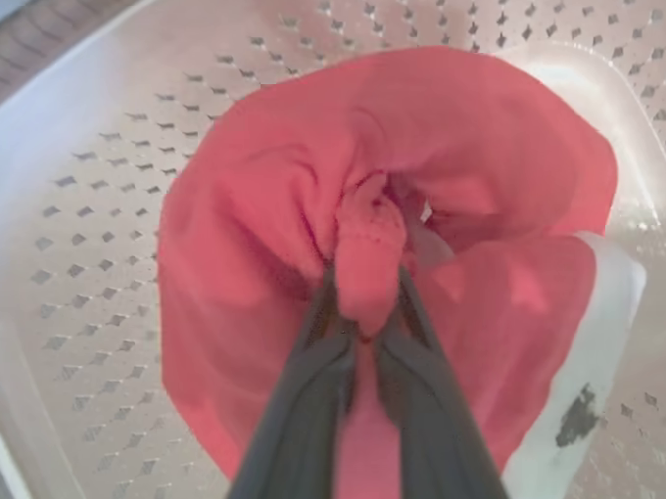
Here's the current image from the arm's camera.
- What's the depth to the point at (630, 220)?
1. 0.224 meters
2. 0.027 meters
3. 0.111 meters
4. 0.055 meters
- 1
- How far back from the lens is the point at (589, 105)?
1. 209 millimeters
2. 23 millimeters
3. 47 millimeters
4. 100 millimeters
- 1
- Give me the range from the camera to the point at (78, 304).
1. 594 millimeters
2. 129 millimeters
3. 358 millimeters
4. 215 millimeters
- 4
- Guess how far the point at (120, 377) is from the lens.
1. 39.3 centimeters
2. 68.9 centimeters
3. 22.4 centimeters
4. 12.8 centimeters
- 3
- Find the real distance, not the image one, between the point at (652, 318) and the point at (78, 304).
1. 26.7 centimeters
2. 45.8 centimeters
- 1
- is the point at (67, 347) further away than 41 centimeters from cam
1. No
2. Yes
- 1
